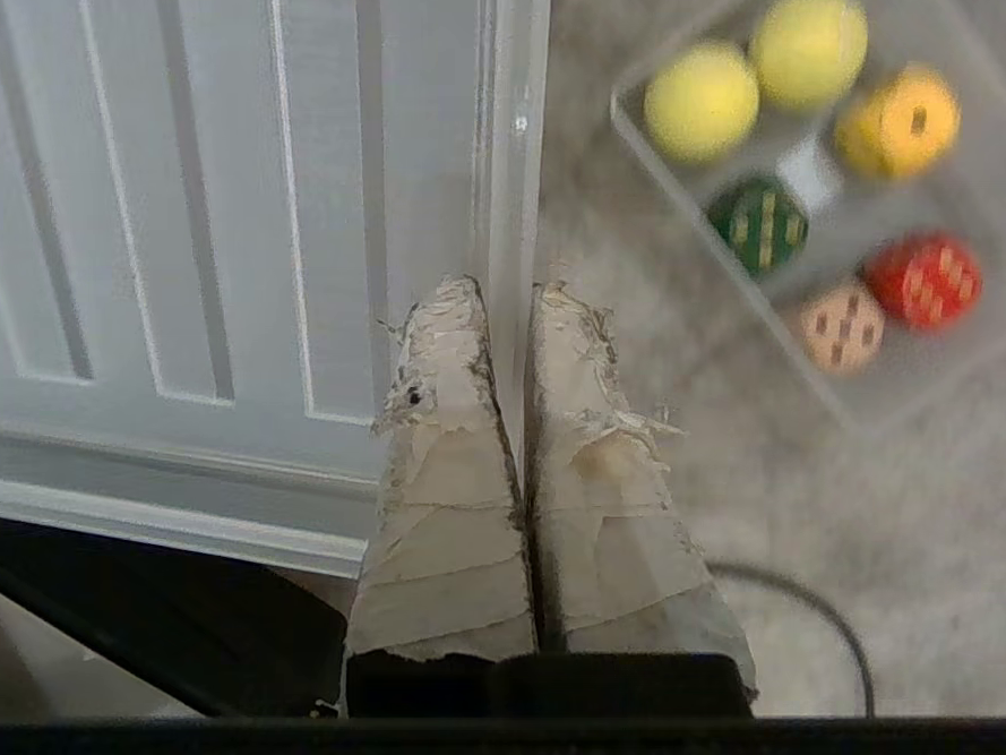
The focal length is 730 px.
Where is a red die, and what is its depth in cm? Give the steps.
Location: (922, 275)
Endpoints: (898, 242), (956, 319)
Apparent size = √((956 - 898)² + (319 - 242)²) = 96 px
Real size ≈ 5.9 cm
Depth = focal length · real size / apparent size = 730 · 5.9 / 96 = 44.9 cm
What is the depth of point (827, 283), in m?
0.475
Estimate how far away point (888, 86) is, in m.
0.450
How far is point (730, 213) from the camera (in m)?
0.439
